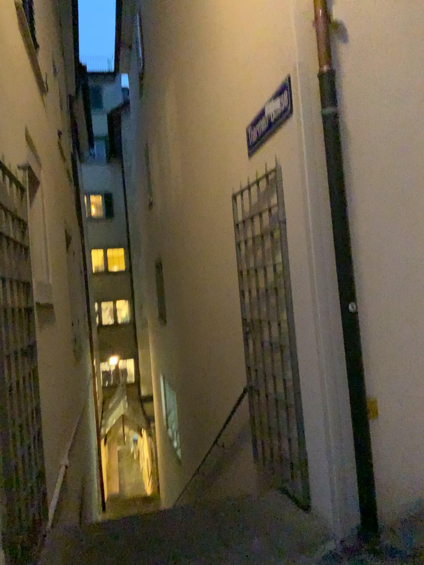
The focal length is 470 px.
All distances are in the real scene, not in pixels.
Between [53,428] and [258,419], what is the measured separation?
5.15 ft

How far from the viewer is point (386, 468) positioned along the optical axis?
2746 mm

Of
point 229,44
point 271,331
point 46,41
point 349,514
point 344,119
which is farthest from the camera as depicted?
point 46,41

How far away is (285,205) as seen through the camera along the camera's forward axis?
9.51ft

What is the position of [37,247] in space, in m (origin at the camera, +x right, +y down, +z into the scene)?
(-1.59, -0.27, 4.30)

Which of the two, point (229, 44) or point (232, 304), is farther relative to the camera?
point (232, 304)

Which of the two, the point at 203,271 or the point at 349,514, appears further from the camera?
the point at 203,271

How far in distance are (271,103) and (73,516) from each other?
303cm

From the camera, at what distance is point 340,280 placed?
251 centimetres

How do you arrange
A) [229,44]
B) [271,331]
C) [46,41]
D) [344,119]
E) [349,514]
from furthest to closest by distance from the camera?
[46,41], [229,44], [271,331], [344,119], [349,514]

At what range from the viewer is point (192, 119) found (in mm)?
4613

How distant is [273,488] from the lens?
3.24 m

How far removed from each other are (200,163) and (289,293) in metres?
2.13

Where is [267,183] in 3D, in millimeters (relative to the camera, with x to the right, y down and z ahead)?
(383, -635, 3195)

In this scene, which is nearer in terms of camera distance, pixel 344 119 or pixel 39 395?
pixel 344 119

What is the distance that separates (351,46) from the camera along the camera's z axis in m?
2.83

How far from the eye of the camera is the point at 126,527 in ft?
9.41

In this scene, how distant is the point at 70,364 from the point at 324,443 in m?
2.63

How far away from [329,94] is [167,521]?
107 inches

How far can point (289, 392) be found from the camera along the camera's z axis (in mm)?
3045

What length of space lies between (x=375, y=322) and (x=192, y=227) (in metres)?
2.54

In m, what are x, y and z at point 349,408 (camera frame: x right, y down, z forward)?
(0.73, 0.70, 2.49)

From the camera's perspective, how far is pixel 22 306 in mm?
2576
